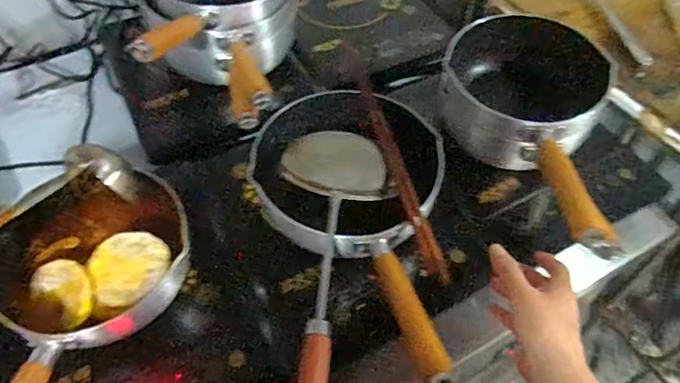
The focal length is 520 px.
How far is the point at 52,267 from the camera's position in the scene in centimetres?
54.1

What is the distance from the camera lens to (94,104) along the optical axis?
2.857 feet

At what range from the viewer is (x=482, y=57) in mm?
695

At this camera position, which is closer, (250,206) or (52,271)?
(52,271)

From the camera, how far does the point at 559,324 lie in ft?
1.341

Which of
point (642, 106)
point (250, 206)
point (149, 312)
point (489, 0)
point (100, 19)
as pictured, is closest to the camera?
point (149, 312)

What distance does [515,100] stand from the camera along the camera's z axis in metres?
0.696

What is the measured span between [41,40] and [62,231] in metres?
0.572

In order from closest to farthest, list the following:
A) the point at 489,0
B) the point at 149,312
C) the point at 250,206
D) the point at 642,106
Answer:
the point at 149,312 < the point at 250,206 < the point at 642,106 < the point at 489,0

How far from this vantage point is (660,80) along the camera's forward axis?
76.8 cm

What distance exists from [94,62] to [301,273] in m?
0.603

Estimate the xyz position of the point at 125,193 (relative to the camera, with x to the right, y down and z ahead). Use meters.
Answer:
(-0.200, 0.002, 0.483)

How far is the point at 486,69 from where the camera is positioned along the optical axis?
70.0 centimetres

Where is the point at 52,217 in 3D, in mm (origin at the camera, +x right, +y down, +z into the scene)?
(-313, 28, 566)

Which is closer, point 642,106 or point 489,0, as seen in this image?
point 642,106

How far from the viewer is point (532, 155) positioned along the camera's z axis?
61.6 centimetres

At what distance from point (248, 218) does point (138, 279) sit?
6.40 inches

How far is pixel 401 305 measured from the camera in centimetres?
47.8

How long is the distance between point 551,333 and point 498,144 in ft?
1.063

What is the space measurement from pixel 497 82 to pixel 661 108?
0.251 meters

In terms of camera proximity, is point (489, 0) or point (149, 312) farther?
point (489, 0)

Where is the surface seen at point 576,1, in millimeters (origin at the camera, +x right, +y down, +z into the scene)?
(401, -323, 876)

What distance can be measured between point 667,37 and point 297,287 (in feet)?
2.364
